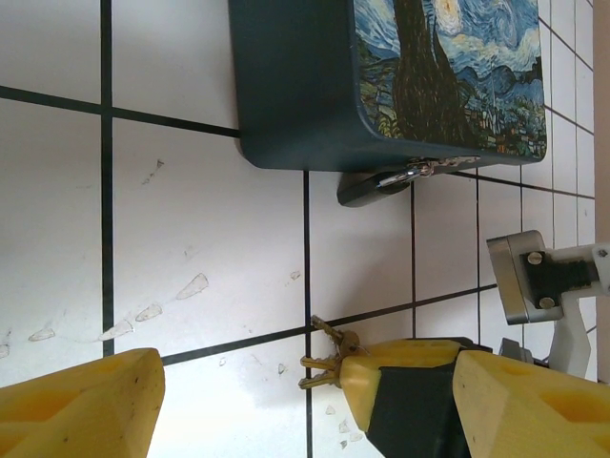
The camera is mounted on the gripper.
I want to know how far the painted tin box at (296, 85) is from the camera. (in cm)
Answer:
about 13.8 cm
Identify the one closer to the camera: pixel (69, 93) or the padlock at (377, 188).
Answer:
pixel (69, 93)
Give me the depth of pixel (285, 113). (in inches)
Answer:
about 5.8 in
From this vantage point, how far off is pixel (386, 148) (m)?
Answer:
about 0.137 m
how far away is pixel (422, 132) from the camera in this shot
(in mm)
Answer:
about 139 mm
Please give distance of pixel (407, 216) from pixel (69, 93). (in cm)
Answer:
about 20.8 cm
